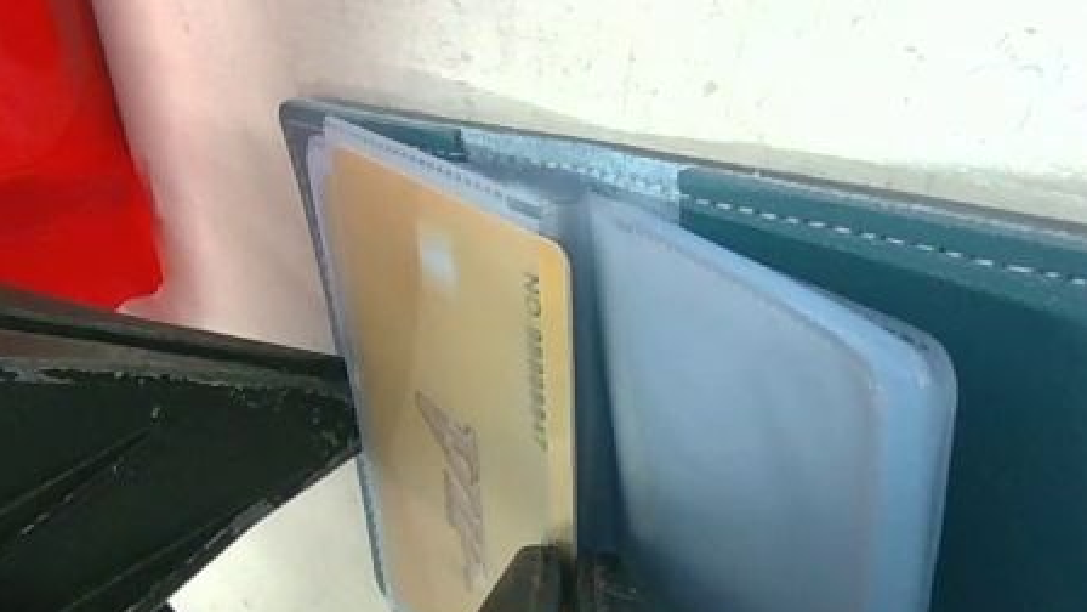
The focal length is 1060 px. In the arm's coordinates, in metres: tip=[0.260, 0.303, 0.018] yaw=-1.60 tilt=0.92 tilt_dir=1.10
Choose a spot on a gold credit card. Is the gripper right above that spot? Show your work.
Gold credit card: pixel (450, 282)
Where the gripper would land: (623, 546)
Gap right in the picture ≈ -0.024 m
Gap up in the picture ≈ 0.036 m
Picture right, in the arm's axes = (cos(yaw), sin(yaw)) = (cos(-1.60), sin(-1.60)) = (-0.029, -1.000)
Picture up, in the arm's axes = (-sin(yaw), cos(yaw)) = (1.000, -0.029)
Move = gap right × picture right + gap up × picture up = -0.024 × (-0.029, -1.000) + 0.036 × (1.000, -0.029) = (0.037, 0.023) m
New position = tip + move = (0.260, 0.303) + (0.037, 0.023) = (0.297, 0.326) m
Distance to move = √(0.037² + 0.023²) = 0.044 m
Lined up (within 0.02 m)? 0.044 ≥ 0.02, so no
